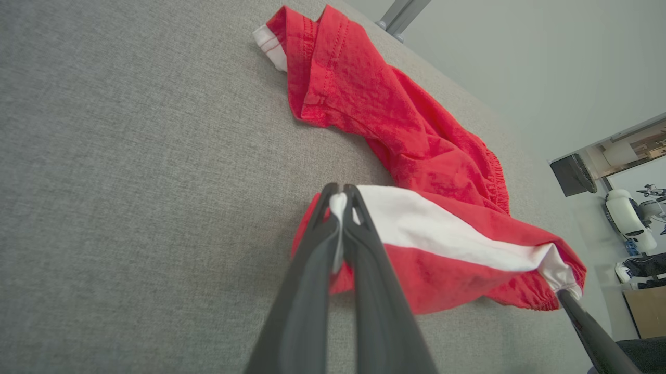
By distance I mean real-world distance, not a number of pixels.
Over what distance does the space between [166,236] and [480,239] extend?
0.193 meters

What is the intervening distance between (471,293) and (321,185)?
0.421ft

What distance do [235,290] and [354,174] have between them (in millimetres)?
119

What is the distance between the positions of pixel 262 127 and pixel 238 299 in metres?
0.111

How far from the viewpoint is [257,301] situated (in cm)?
14.2

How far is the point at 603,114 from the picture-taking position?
906mm

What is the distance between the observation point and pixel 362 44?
0.570 feet

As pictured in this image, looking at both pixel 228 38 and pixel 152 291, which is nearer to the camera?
pixel 152 291

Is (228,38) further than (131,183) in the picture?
Yes

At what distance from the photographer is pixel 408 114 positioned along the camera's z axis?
0.193 meters

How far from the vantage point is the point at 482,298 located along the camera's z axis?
0.243 meters

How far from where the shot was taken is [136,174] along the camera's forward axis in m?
0.130

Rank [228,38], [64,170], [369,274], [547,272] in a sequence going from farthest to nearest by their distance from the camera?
[547,272] > [228,38] > [64,170] > [369,274]

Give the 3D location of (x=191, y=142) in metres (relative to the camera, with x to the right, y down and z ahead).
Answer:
(-0.085, -0.021, 0.150)

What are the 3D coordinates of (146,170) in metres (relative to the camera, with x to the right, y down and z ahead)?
(-0.099, -0.004, 0.133)

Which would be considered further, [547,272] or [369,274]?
[547,272]

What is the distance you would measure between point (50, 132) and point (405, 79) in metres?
0.260

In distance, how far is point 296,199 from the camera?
0.570 feet

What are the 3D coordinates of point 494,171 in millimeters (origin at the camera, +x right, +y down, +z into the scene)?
(176, -7, 275)

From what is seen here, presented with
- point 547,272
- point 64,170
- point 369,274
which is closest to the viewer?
point 369,274

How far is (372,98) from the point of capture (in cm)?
19.0

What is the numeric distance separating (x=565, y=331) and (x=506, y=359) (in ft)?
0.535

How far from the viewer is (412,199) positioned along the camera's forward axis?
0.469 feet
